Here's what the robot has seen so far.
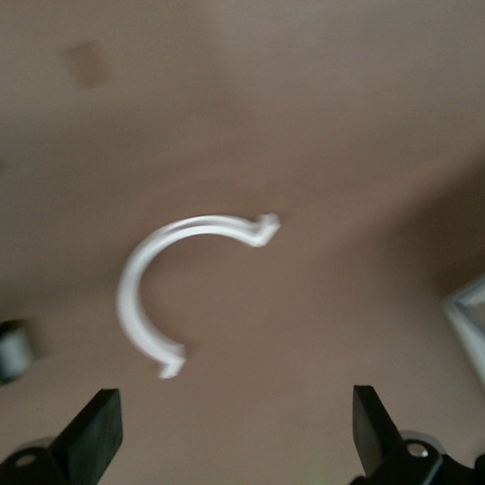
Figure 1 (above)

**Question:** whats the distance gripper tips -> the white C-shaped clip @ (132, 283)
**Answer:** 0.228 meters

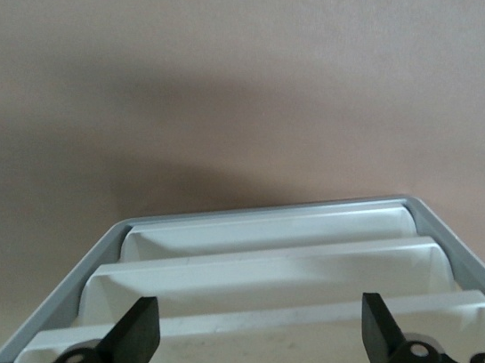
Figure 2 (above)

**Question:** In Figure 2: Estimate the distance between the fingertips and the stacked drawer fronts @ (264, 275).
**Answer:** 0.087 meters

